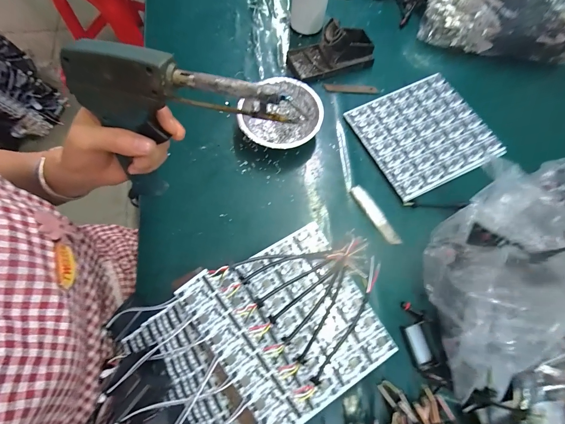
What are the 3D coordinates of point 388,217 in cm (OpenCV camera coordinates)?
(15.8, 0.8, 40.3)

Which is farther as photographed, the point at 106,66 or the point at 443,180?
the point at 443,180

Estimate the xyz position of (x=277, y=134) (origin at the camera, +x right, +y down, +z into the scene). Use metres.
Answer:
(-0.008, -0.128, 0.444)

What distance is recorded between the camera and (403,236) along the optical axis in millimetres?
397

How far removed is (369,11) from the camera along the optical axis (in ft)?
1.806

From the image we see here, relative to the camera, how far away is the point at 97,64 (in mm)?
198

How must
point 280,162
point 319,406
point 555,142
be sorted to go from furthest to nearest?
point 555,142 → point 280,162 → point 319,406

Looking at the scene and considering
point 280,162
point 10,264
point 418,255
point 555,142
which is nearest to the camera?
point 10,264

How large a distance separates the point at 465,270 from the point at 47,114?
1602 millimetres

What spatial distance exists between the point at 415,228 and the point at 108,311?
448mm

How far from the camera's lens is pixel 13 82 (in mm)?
1124

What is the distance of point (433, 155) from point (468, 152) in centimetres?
5.7

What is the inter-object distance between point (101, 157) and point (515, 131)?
0.719 meters

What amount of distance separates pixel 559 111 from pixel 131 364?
2.638ft

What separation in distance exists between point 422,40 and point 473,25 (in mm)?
80

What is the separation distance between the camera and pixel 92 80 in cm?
21.0

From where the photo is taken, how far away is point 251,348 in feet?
0.907

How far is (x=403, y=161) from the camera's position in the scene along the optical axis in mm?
426

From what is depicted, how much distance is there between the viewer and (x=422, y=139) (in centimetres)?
43.9

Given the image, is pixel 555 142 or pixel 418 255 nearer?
pixel 418 255

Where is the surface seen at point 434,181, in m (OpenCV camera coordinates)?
(0.235, -0.048, 0.418)

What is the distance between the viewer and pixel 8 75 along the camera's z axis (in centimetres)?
111.6

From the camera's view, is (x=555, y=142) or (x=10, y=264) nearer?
(x=10, y=264)
